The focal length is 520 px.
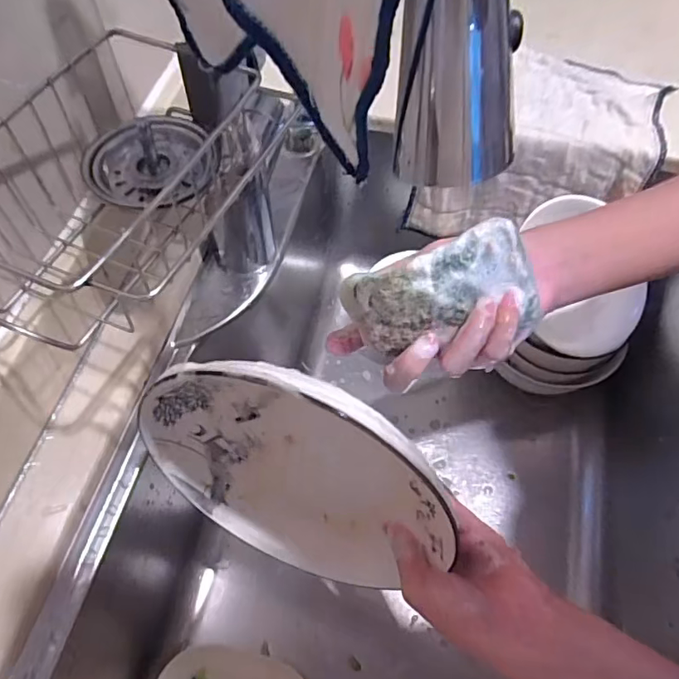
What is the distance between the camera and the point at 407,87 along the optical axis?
0.187m

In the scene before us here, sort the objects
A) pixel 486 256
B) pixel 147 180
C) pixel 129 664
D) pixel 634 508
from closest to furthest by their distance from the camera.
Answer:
pixel 486 256 → pixel 147 180 → pixel 129 664 → pixel 634 508

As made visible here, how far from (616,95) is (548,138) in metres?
0.089

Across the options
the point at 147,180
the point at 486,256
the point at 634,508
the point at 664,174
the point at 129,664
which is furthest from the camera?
the point at 664,174

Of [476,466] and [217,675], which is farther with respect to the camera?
[476,466]

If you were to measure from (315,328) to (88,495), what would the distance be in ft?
1.146

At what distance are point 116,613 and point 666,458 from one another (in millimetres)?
526

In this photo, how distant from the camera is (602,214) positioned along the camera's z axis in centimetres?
35.1

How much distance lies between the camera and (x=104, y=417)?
353mm

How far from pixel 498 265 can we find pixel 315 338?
0.352 m

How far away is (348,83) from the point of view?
18.5cm

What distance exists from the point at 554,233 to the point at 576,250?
1.6 cm

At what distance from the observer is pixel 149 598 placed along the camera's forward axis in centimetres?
45.2

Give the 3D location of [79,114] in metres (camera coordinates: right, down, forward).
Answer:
(-0.178, -0.147, 0.367)

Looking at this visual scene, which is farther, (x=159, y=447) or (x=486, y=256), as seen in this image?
(x=159, y=447)

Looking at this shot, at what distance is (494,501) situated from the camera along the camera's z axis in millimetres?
529

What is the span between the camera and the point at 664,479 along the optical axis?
47.3cm

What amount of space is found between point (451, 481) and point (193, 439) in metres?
0.309

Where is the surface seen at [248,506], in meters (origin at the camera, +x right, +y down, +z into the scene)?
(-0.069, 0.128, 0.369)

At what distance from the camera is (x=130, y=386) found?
1.217 feet

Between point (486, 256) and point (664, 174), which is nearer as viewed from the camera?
point (486, 256)

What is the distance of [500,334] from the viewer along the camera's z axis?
0.290 m

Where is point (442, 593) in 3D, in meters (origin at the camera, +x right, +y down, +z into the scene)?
(0.056, 0.141, 0.270)
